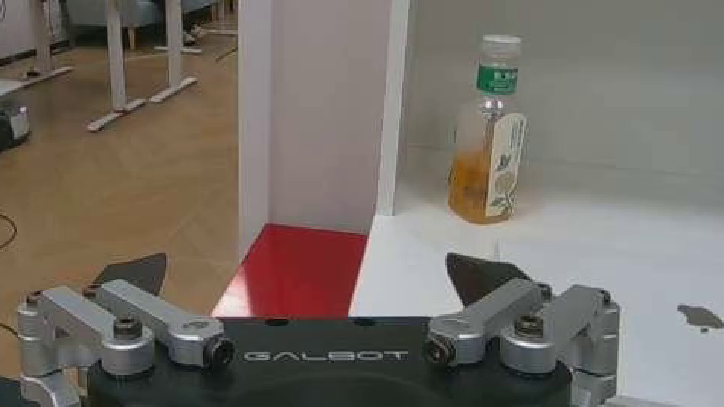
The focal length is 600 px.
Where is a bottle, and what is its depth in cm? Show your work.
Position in the image: (490, 137)
Opposite edges: (476, 221), (506, 36)
Apparent size = sqrt((506 - 476)^2 + (221 - 36)^2) = 187 px
True size: about 20.1 cm
Distance = focal length * true size / apparent size = 600 * 20.1 / 187 = 64.5 cm
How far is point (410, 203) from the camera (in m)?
0.705
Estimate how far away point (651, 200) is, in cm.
72.0
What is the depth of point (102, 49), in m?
5.116
